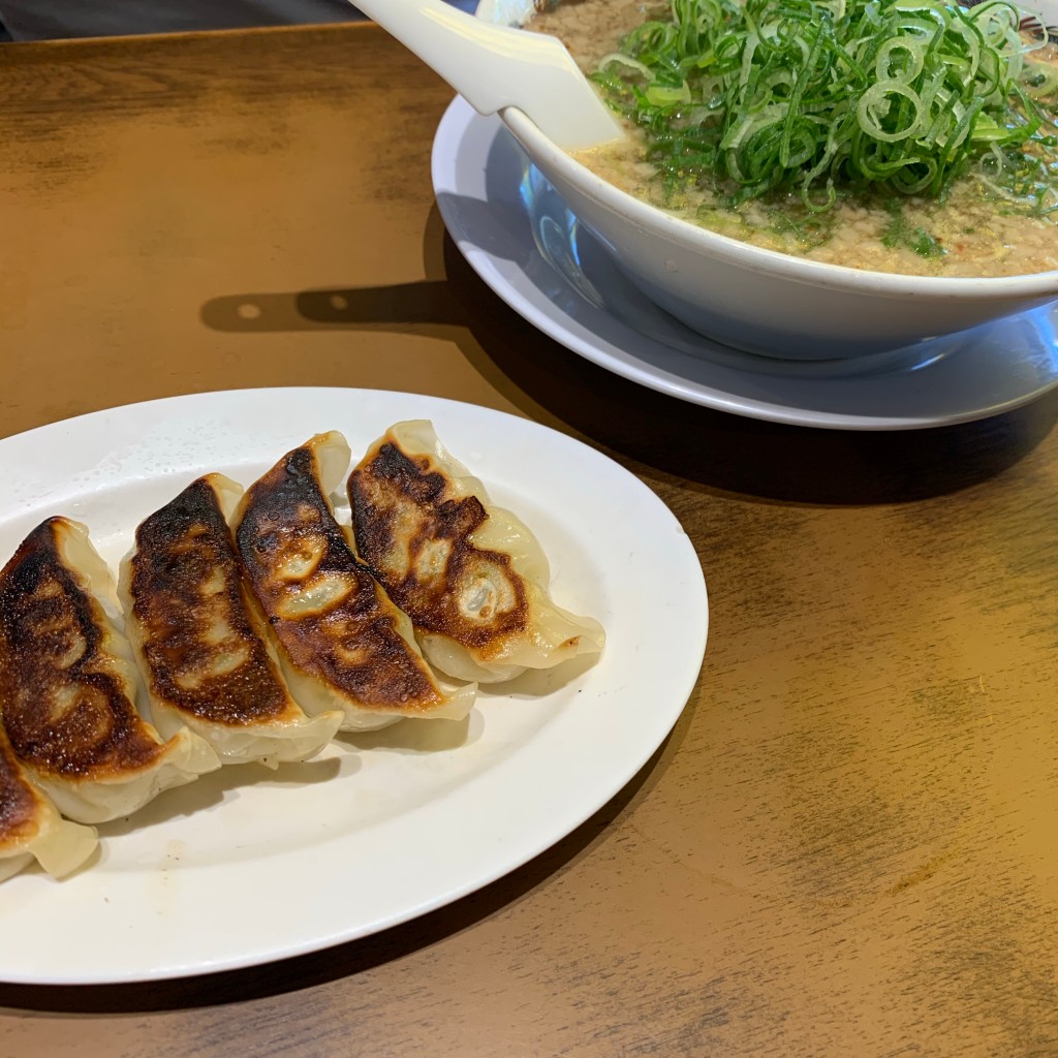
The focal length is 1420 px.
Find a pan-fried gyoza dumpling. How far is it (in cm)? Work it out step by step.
Location: (333, 599)
Edges: (269, 472), (392, 721)
Size in pixels = √((392 − 269)² + (721 − 472)²) = 278 px
Real size ≈ 7.0 cm
Distance = focal length × real size / size in pixels = 1420 × 7.0 / 278 = 35.8 cm
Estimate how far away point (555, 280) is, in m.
0.45
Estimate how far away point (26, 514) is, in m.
0.37
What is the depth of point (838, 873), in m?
0.34
